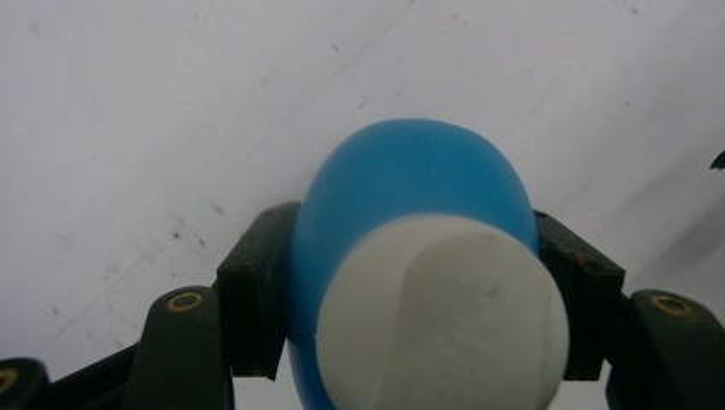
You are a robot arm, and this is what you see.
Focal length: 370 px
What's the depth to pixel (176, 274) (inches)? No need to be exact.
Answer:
9 inches
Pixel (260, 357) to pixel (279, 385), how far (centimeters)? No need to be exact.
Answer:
19 centimeters
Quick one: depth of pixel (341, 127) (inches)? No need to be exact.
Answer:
9 inches
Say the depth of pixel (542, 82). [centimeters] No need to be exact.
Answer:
23 centimeters
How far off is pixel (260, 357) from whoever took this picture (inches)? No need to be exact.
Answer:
3 inches
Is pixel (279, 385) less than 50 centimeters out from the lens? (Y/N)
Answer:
Y
